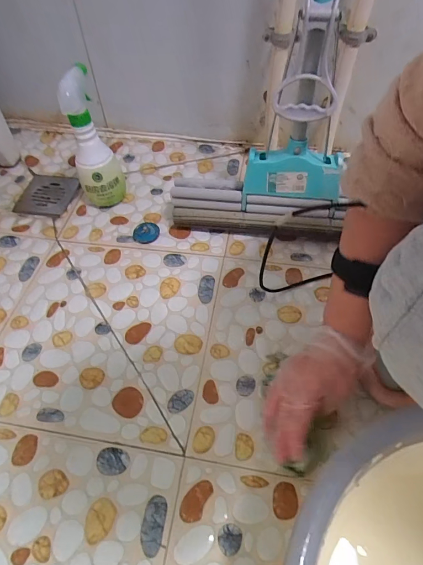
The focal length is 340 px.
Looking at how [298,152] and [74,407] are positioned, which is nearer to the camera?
[74,407]

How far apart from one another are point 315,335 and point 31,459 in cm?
35.7

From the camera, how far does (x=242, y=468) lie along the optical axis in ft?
1.264

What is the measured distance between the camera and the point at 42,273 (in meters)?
0.560

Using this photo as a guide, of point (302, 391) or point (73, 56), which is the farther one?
point (73, 56)

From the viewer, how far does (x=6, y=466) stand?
0.393 m

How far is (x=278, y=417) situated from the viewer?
374 millimetres

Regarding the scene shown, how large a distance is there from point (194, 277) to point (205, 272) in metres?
0.020

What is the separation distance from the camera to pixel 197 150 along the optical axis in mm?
722

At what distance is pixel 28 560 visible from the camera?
0.343 metres

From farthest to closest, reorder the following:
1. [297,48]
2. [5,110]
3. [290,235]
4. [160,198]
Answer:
[5,110] > [160,198] > [290,235] > [297,48]

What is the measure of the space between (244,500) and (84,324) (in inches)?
12.19

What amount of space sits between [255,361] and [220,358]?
0.047 metres

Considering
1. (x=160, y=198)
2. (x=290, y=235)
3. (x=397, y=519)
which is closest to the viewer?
(x=397, y=519)

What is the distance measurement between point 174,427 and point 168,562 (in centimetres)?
12.6

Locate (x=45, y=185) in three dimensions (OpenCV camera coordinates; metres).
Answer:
(-0.332, -0.193, 0.686)

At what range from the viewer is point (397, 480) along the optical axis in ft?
1.185

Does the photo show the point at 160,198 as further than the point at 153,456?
Yes

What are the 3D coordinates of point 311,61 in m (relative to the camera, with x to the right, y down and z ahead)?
(0.115, -0.255, 0.398)

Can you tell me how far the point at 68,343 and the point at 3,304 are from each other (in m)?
0.133

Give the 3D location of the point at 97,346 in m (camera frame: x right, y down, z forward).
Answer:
(-0.159, 0.090, 0.479)

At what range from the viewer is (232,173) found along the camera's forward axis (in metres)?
0.687

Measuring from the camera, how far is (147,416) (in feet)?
1.384
